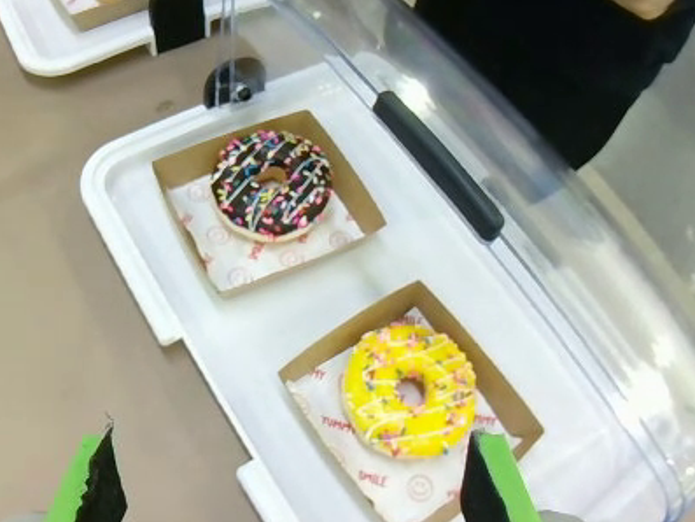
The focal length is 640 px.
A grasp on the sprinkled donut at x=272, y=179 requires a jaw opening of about 90 mm.
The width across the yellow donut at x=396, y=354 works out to 89 mm.
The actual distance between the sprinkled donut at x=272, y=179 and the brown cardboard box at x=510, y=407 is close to 242 mm.
